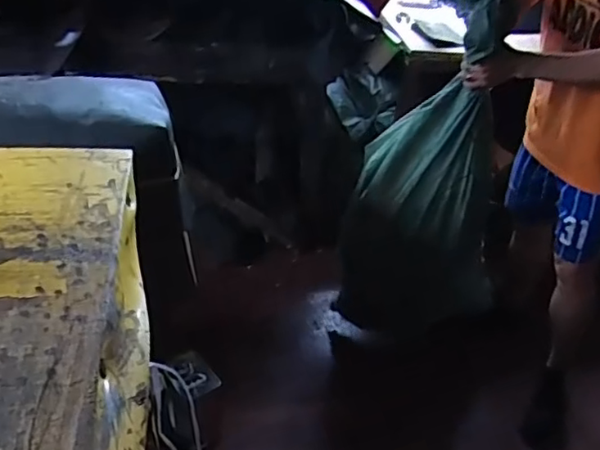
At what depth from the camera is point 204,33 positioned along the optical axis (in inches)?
81.87

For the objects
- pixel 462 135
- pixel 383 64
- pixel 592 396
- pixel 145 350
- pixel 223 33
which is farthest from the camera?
pixel 383 64

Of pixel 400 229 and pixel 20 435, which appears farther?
pixel 400 229

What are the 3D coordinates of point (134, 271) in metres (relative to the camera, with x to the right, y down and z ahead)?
(-0.267, 0.079, 0.946)

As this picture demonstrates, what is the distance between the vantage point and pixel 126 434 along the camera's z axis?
665mm

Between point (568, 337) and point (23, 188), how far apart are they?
5.056 ft

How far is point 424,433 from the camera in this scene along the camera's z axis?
1.72 m

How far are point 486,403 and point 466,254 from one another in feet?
1.44

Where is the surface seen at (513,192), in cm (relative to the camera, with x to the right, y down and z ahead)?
(68.2, -9.2, 191.2)

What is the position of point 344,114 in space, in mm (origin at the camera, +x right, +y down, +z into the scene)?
(186, -442, 2554)

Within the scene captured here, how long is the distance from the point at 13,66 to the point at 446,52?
58.92 inches

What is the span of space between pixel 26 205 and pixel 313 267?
1.60m

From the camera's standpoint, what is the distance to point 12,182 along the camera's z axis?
105.4 centimetres

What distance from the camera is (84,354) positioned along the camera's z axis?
0.73 metres

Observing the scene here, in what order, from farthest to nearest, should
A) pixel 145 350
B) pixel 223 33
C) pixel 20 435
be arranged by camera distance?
pixel 223 33 > pixel 145 350 > pixel 20 435

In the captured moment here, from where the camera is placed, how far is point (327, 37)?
2127mm

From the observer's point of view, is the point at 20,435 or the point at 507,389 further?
the point at 507,389

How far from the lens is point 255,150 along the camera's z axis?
2333 mm

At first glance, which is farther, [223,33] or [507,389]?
[223,33]

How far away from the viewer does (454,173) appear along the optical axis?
1580 mm

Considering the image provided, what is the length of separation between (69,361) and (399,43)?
193.9 cm

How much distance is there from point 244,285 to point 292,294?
7.59 inches

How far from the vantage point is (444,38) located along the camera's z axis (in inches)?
91.45
